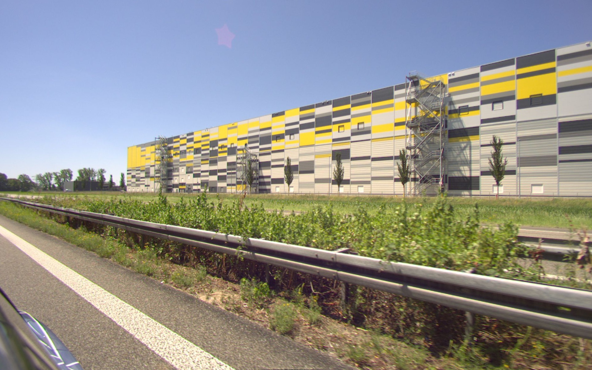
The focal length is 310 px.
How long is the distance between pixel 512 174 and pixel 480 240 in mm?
73689

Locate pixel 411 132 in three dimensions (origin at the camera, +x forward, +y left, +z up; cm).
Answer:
(7631, -2986, 1240)

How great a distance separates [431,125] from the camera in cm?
7274

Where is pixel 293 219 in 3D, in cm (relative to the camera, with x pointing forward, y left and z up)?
(629, -4, -70)

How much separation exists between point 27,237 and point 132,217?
483 cm

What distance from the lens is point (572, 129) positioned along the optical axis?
186ft

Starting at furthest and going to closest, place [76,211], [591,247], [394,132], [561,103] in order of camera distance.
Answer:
[394,132], [561,103], [76,211], [591,247]

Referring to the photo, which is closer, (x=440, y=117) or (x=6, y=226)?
(x=6, y=226)

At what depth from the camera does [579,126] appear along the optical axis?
184 ft

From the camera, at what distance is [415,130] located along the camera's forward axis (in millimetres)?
75630

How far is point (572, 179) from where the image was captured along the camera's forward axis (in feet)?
186

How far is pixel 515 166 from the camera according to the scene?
62.2 meters

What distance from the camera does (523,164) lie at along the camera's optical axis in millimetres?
61288

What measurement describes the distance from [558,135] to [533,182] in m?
9.28

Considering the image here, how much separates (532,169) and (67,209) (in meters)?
74.2

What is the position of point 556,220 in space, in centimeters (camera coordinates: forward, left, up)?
(2045, -1760, -238)

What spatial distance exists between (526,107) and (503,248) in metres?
75.1

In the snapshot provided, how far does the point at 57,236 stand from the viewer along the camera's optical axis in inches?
373

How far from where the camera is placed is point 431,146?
239ft

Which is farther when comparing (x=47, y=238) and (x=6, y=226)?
(x=6, y=226)

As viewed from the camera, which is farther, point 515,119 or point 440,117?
point 440,117

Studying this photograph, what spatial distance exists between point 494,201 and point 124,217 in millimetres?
54557

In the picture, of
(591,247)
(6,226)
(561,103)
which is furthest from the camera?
(561,103)
